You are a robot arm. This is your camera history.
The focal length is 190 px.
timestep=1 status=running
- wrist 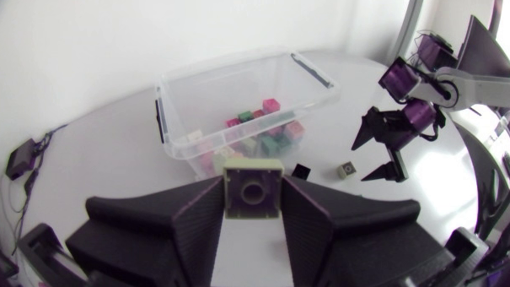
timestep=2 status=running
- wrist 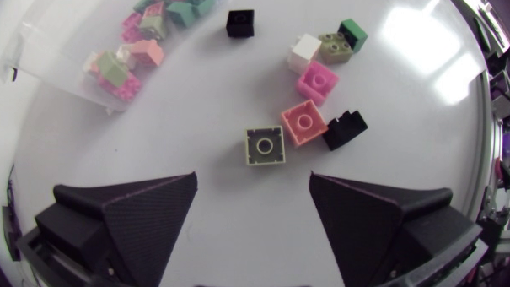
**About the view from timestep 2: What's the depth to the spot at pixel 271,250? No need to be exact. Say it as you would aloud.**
Sixteen centimetres.

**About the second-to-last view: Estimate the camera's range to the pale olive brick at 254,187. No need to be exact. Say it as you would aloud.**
Ten centimetres.

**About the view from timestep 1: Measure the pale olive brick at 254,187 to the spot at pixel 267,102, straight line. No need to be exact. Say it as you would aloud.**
Thirty-eight centimetres.

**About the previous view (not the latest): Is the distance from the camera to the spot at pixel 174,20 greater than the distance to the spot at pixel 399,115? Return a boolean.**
True

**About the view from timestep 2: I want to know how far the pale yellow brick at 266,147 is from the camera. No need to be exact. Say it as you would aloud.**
Sixteen centimetres.

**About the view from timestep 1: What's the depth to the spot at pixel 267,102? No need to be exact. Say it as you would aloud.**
Forty-five centimetres.

